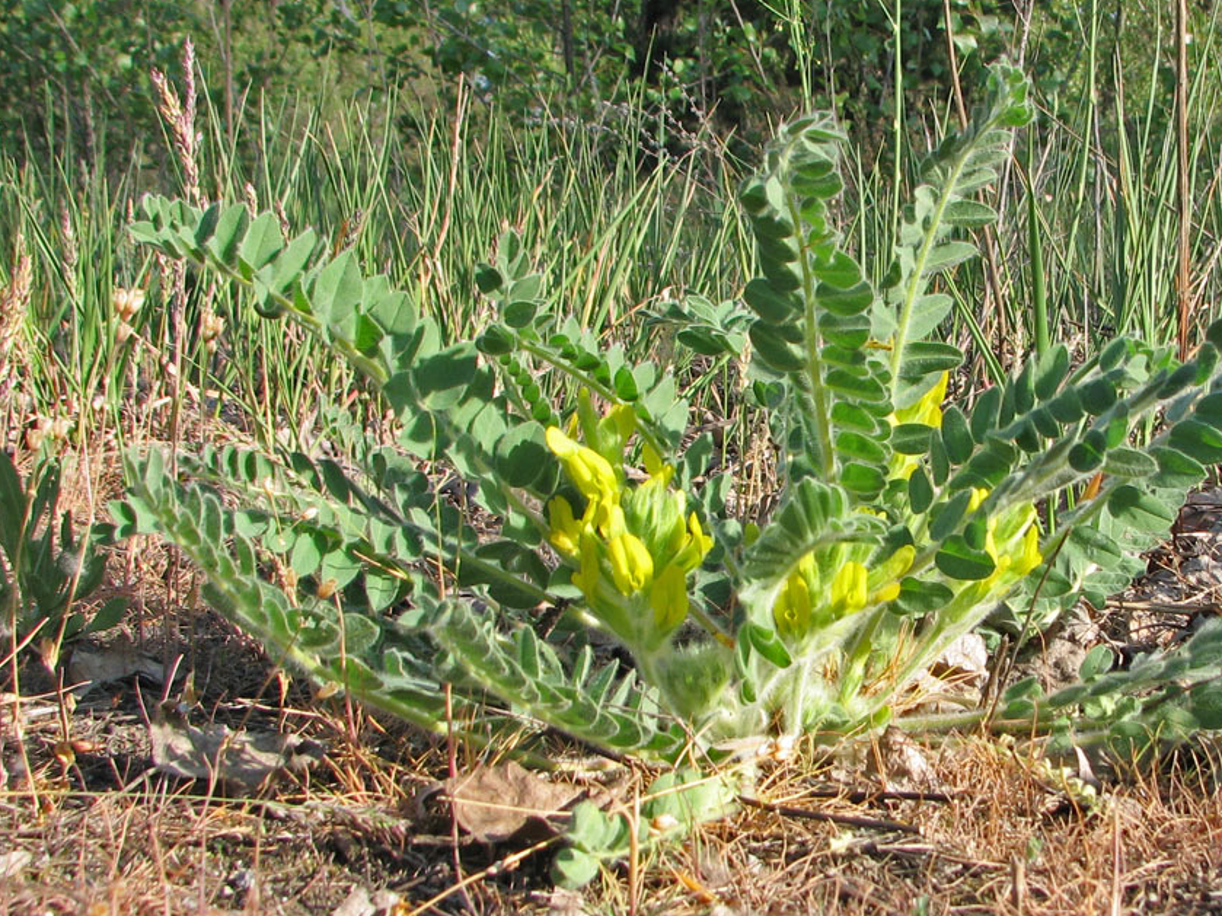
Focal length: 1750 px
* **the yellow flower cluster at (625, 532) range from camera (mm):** 448
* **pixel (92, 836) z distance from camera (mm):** 450
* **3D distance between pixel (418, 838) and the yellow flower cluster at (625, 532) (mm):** 95
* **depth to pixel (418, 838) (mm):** 449
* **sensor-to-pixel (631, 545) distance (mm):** 447
